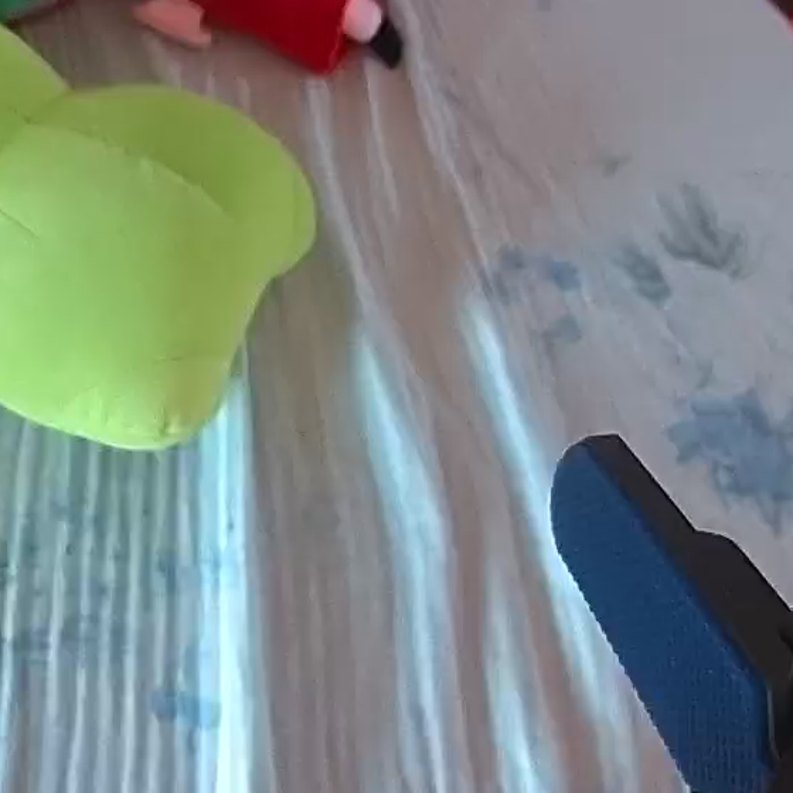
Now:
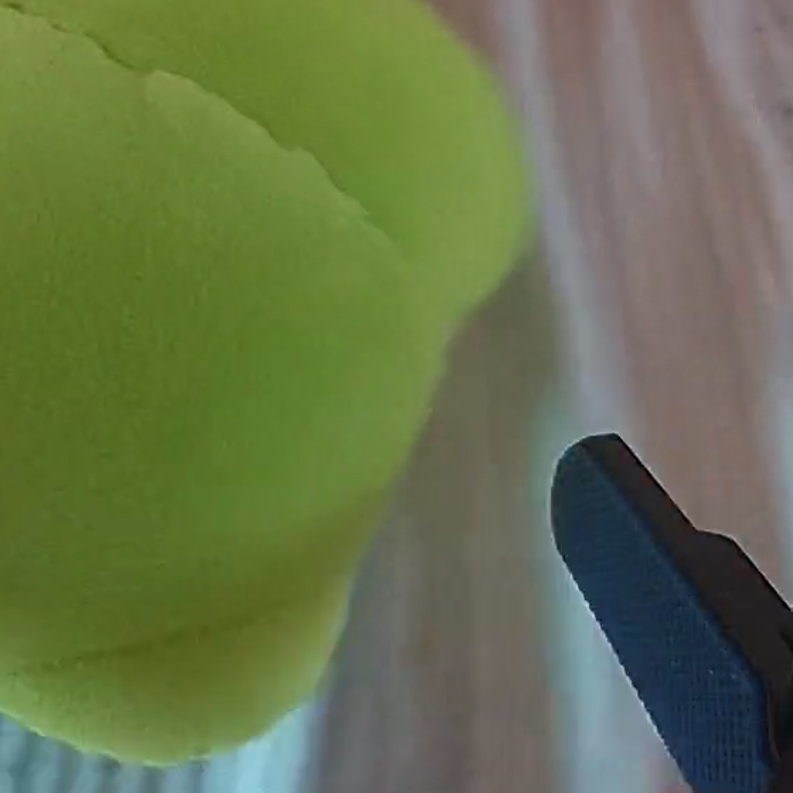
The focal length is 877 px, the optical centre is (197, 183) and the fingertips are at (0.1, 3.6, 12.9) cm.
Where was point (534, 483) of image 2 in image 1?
[350, 355]
